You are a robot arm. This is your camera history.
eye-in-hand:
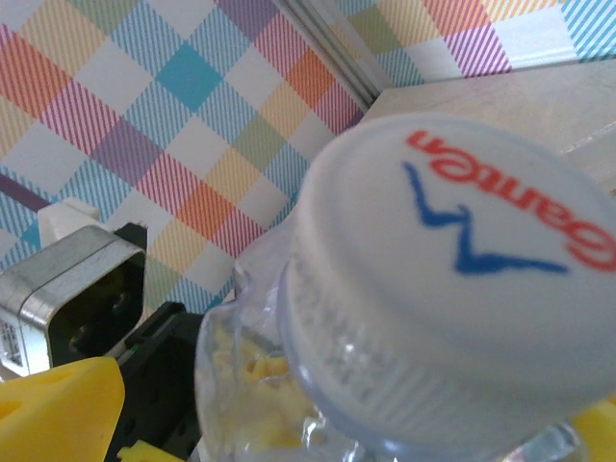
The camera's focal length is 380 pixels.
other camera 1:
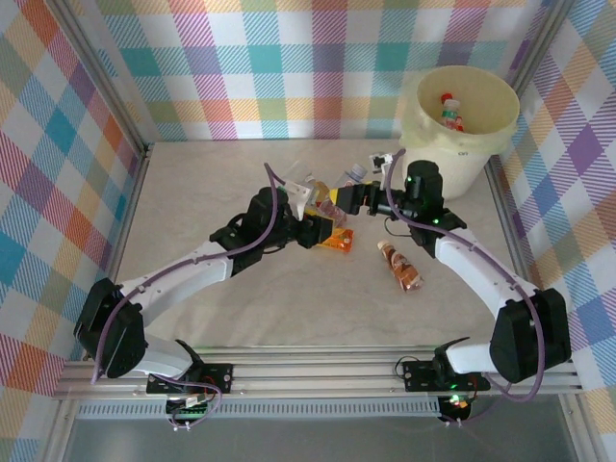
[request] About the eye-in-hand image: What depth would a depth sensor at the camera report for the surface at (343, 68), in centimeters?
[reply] 79.0 cm
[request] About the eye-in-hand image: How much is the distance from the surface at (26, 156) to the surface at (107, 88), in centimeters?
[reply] 16.5 cm
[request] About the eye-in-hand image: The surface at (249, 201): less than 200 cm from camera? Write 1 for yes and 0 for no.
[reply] 1
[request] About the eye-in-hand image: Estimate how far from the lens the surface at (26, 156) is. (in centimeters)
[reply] 58.7 cm
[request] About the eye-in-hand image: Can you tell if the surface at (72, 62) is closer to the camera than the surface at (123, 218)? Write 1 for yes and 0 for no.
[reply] 1
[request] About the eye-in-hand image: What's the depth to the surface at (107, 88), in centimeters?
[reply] 61.6 cm
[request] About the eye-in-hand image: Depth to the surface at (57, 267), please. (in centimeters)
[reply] 12.0 cm
